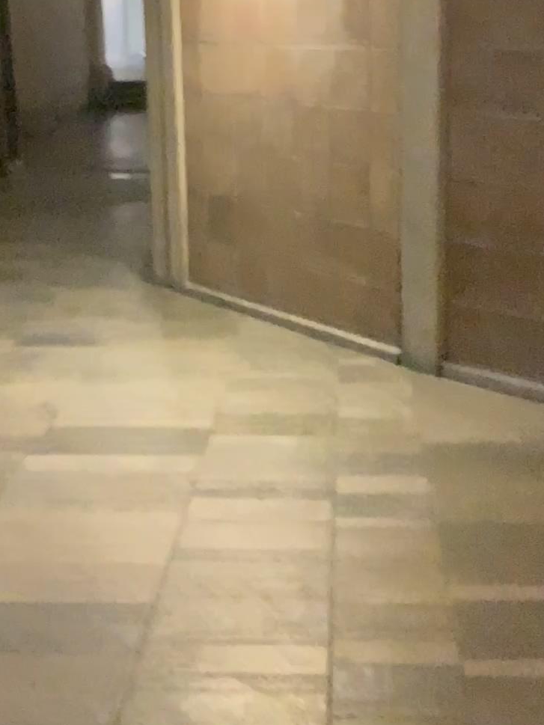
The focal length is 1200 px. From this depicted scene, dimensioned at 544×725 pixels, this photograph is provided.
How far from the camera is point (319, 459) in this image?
4044mm

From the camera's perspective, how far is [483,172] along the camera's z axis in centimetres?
454

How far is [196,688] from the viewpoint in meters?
2.75

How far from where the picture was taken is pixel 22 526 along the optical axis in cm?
358

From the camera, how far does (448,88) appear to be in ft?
15.0

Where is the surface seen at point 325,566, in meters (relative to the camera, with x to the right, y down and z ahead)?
(0.15, 0.55, 3.31)

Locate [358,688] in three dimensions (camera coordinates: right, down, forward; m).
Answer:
(0.19, 0.72, 2.74)

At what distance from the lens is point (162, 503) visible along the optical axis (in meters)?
3.72

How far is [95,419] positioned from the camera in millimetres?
4434

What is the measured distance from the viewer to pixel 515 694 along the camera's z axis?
271 cm

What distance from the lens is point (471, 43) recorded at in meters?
4.44
